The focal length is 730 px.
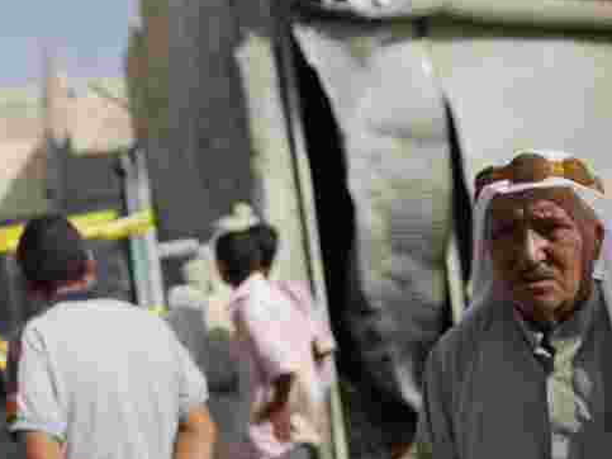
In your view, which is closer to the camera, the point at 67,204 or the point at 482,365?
the point at 482,365

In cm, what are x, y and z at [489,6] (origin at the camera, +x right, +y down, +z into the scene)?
(118, -146, 516)

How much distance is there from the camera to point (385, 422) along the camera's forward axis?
17.3 ft

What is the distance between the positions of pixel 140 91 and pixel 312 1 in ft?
29.2

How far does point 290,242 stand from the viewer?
15.7ft

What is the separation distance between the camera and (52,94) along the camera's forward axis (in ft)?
74.6

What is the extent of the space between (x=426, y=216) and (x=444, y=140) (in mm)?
502

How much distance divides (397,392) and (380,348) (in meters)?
0.32

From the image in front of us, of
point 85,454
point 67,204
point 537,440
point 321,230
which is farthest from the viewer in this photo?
point 67,204

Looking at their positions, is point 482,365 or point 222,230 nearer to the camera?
point 482,365

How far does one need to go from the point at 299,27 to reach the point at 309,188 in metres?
1.01

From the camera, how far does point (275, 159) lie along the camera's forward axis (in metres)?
4.79

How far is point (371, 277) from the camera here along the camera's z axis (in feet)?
15.5

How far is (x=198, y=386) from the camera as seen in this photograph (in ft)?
7.24

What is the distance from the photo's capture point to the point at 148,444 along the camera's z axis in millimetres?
2009

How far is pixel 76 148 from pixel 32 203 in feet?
12.6

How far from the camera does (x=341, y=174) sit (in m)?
5.35

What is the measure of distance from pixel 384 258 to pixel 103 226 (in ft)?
5.94

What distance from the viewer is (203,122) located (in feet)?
19.0

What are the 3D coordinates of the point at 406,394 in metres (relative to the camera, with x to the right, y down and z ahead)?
(0.64, 1.09, 4.86)

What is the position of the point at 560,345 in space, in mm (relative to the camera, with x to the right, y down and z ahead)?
(499, 235, 1541)

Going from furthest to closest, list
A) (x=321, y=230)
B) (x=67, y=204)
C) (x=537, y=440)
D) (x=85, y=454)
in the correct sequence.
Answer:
(x=67, y=204)
(x=321, y=230)
(x=85, y=454)
(x=537, y=440)
